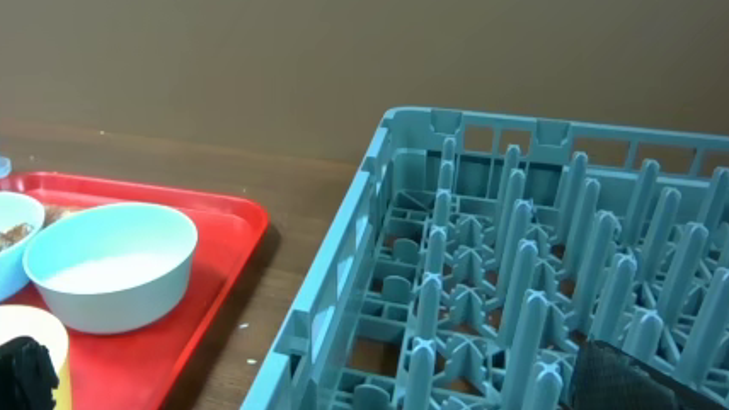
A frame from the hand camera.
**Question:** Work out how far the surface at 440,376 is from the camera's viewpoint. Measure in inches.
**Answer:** around 13.4 in

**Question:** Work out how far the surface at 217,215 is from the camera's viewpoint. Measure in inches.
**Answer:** around 20.4 in

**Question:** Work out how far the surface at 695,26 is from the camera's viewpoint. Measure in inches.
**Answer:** around 20.5 in

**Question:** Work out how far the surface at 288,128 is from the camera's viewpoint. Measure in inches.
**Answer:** around 25.5 in

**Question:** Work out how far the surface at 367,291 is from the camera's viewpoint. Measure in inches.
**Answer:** around 16.1 in

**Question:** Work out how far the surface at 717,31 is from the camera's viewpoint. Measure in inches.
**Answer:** around 20.4 in

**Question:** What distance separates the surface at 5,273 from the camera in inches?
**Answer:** around 14.5 in

